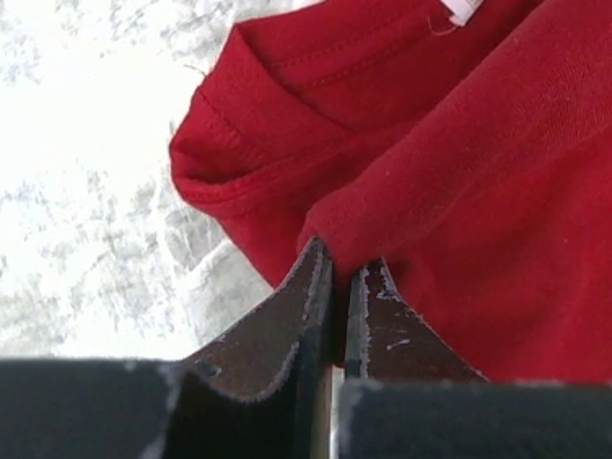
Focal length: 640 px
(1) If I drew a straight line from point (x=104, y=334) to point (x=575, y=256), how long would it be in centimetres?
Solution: 14.8 centimeters
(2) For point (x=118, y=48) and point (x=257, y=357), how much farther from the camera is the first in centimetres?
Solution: 11.1 centimeters
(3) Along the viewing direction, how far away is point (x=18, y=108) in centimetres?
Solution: 19.6 centimeters
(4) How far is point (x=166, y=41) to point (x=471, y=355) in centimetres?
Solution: 13.2 centimeters
